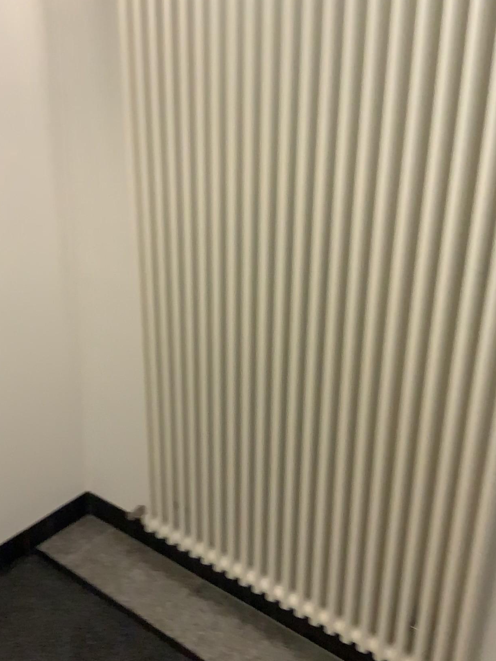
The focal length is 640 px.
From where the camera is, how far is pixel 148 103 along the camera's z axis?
5.03ft

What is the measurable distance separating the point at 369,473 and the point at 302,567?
0.38m

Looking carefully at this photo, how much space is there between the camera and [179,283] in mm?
1648

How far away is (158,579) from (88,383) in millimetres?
664

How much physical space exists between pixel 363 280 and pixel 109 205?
844 millimetres

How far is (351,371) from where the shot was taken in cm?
141

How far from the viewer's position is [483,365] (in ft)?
4.01

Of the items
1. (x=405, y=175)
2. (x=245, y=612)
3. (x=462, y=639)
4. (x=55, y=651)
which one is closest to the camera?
(x=405, y=175)

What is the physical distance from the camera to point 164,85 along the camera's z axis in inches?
58.7

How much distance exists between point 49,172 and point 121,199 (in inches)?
11.7

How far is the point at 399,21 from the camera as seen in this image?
111 centimetres

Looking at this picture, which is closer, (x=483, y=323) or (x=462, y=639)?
(x=483, y=323)

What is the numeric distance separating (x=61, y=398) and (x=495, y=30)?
1679 mm

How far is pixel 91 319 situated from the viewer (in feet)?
6.71

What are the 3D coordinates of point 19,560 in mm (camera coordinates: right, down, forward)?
(-739, 745, 2098)

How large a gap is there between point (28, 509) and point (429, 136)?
172cm

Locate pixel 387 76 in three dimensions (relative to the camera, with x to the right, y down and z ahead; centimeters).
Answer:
(25, -46, 115)

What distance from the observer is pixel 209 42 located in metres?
1.38

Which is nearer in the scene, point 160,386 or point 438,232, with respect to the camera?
point 438,232

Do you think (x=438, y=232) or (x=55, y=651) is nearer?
(x=438, y=232)

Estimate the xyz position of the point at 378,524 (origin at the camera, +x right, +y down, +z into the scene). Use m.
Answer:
(0.30, 0.45, 1.50)

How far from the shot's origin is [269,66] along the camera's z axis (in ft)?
4.28

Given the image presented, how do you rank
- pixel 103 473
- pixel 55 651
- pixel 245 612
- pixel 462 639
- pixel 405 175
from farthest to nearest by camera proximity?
pixel 103 473 → pixel 245 612 → pixel 55 651 → pixel 462 639 → pixel 405 175
